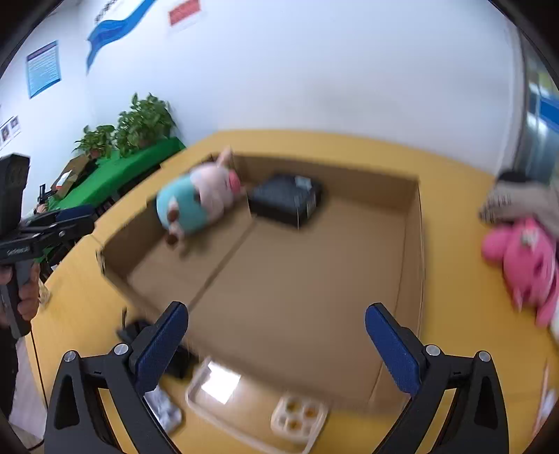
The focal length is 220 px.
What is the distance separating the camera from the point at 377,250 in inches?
11.97

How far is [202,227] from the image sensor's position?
38.8cm

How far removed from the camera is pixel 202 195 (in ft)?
1.12

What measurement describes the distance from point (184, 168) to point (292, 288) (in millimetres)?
585

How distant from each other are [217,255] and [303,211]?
156mm

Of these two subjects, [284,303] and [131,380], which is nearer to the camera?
[131,380]

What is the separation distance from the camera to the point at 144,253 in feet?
1.17

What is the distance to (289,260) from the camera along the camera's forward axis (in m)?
0.31

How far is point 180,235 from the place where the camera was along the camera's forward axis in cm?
33.5

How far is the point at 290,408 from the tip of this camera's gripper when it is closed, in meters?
0.14

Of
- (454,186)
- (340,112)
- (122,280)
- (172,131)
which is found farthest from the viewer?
(172,131)

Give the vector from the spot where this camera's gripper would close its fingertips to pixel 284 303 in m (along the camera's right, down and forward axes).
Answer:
(0.009, 0.043, 0.135)

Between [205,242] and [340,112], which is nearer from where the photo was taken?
[205,242]

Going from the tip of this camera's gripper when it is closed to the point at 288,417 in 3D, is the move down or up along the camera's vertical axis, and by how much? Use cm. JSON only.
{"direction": "down", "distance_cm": 13.8}

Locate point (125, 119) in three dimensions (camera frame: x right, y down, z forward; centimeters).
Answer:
(-89.2, -71.5, 87.2)

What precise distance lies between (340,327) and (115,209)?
689mm

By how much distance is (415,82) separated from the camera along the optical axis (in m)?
0.46

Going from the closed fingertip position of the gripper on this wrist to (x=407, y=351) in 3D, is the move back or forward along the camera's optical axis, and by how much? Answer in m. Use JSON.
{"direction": "back", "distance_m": 0.066}

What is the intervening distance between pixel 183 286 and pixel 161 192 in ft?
0.56

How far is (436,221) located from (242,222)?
0.39 meters

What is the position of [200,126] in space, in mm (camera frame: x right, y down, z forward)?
(-418, -622, 994)

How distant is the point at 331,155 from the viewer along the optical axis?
1.923 ft

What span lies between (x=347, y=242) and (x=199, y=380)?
0.29 metres

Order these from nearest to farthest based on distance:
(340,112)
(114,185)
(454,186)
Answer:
(454,186) < (340,112) < (114,185)

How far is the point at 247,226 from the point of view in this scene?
1.237ft

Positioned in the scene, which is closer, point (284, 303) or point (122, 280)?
point (284, 303)

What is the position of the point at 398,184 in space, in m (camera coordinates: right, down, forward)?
(0.209, -0.096, 0.317)
